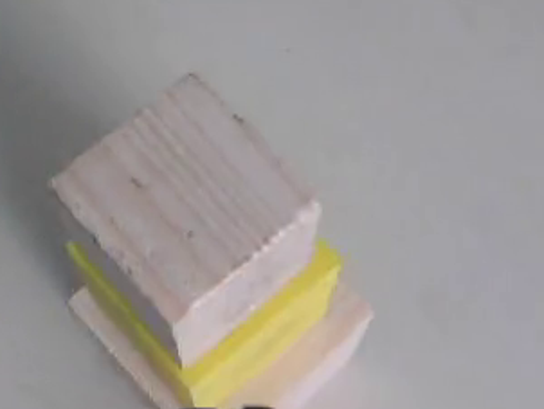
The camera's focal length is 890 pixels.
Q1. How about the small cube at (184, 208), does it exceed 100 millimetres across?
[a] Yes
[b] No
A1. b

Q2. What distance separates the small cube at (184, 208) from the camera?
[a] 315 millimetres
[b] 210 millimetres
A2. b

